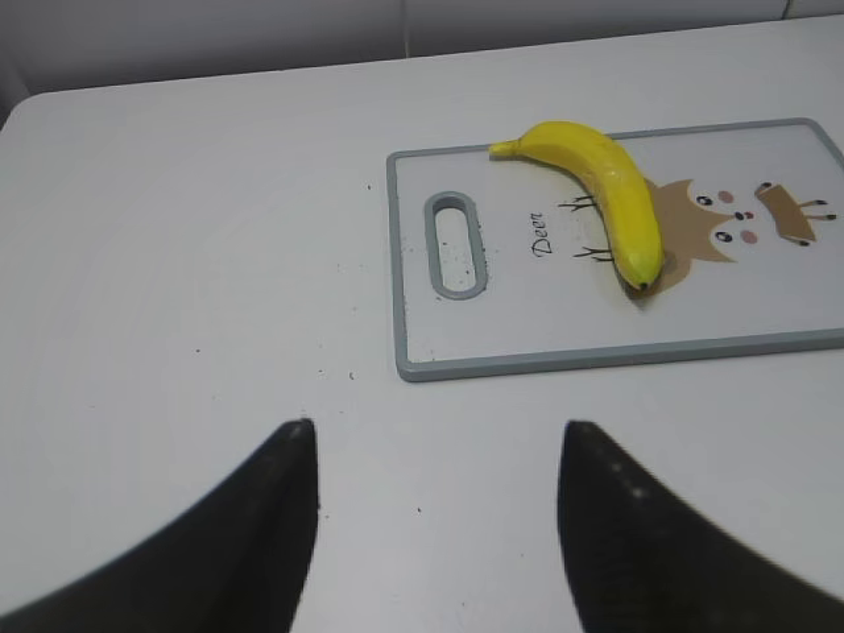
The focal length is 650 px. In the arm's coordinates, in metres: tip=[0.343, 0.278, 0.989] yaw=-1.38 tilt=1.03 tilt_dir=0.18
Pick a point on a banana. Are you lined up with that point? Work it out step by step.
Banana: at (575, 148)
Spot straight below the gripper: below the image
Error right in the image ≈ 0.112 m
Error up in the image ≈ 0.347 m
Image right, in the arm's axes = (cos(yaw), sin(yaw)) = (cos(-1.38), sin(-1.38)) = (0.190, -0.982)
Image up, in the arm's axes = (-sin(yaw), cos(yaw)) = (0.982, 0.190)
Move = error right × image right + error up × image up = 0.112 × (0.190, -0.982) + 0.347 × (0.982, 0.190) = (0.362, -0.044) m
New position = tip + move = (0.343, 0.278) + (0.362, -0.044) = (0.705, 0.234) m
Distance to move = √(0.362² + (-0.044)²) = 0.365 m
Lined up (within 0.02 m)? 0.365 ≥ 0.02, so no
